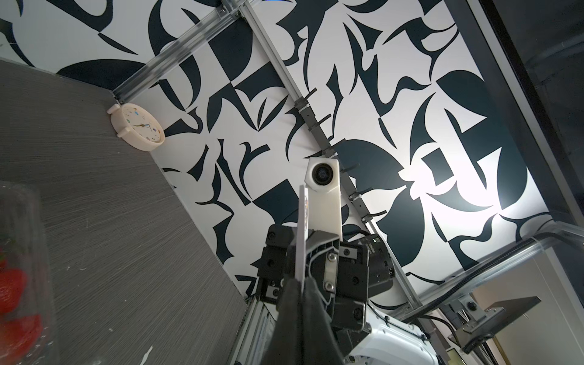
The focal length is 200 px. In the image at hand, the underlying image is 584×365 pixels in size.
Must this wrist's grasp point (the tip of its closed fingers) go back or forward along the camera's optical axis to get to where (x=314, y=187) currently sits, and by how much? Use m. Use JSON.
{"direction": "forward", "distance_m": 0.109}

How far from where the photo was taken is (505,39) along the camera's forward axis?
1.340 m

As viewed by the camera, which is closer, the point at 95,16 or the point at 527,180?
the point at 95,16

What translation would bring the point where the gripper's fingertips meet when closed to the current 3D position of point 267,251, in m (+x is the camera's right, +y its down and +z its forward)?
(-0.029, 0.018, 0.102)

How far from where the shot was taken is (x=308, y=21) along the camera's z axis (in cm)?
59.2

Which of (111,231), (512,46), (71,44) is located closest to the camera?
(111,231)

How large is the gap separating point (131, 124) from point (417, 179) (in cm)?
81.5

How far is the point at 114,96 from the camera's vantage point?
58.4 cm

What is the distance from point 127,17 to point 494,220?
3.613ft

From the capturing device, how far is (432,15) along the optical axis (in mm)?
564

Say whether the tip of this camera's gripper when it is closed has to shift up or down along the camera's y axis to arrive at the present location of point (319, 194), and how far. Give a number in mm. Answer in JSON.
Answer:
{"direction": "up", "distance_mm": 32}

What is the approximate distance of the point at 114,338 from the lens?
31.1cm

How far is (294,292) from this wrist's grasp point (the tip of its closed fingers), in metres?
0.015

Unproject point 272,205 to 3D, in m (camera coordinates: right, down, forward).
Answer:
(-0.081, 0.091, 0.664)

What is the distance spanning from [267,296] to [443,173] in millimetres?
633

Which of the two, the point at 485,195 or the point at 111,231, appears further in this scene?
the point at 485,195

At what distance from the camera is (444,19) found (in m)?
0.563

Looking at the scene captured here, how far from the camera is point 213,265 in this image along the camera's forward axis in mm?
591

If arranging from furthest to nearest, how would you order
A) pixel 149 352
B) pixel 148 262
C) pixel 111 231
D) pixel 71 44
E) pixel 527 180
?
pixel 527 180 → pixel 71 44 → pixel 148 262 → pixel 111 231 → pixel 149 352

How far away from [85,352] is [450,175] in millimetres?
845

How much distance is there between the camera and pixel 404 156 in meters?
0.611

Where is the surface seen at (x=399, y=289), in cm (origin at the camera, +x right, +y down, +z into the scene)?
(32.7, 34.2, 65.4)

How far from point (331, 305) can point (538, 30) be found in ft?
8.168

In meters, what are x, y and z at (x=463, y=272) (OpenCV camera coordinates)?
(0.515, 0.282, 0.632)

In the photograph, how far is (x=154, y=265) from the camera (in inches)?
16.89

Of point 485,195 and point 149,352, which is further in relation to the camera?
point 485,195

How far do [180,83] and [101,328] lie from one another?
593 millimetres
